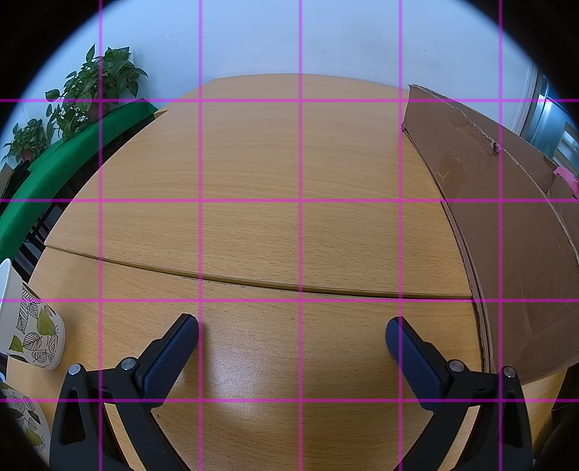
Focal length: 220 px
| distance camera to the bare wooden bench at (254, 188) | 17.7cm |
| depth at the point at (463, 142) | 12.6cm |
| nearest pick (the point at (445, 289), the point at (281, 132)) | the point at (445, 289) |
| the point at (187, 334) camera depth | 9.3cm |
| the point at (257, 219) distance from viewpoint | 15.6cm |
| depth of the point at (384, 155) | 21.8cm |
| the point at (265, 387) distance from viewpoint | 9.2cm |
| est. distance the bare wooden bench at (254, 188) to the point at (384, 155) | 15.2cm |
